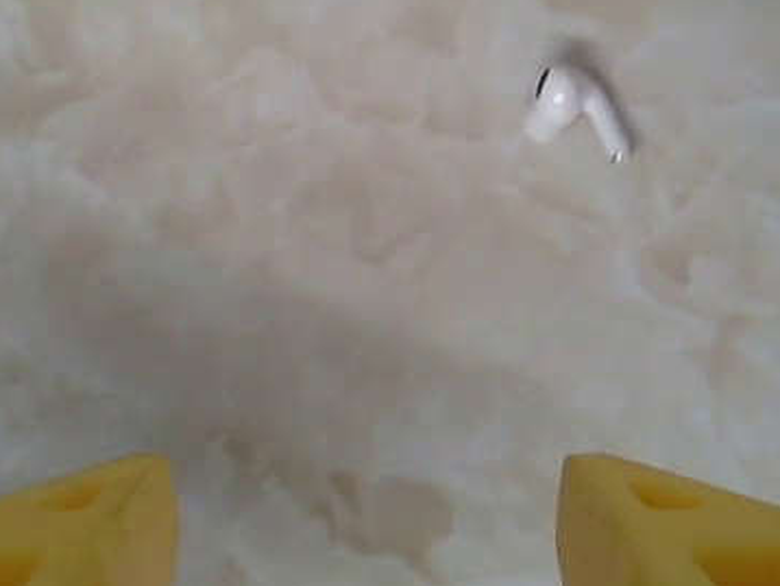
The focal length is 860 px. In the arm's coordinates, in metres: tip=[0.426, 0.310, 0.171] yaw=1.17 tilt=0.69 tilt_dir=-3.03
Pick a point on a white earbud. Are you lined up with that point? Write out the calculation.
White earbud: at (567, 92)
Where the gripper would land if lowered straight down: (575, 367)
Error right in the picture ≈ 0.002 m
Error up in the picture ≈ 0.075 m
Picture right, in the arm's axes = (cos(yaw), sin(yaw)) = (cos(1.17), sin(1.17)) = (0.390, 0.921)
Picture up, in the arm's axes = (-sin(yaw), cos(yaw)) = (-0.921, 0.390)
Move = error right × picture right + error up × picture up = 0.002 × (0.390, 0.921) + 0.075 × (-0.921, 0.390) = (-0.068, 0.031) m
New position = tip + move = (0.426, 0.310) + (-0.068, 0.031) = (0.358, 0.341) m
Length of the move = √((-0.068)² + 0.031²) = 0.075 m
Lined up (within 0.02 m)? 0.075 ≥ 0.02, so no
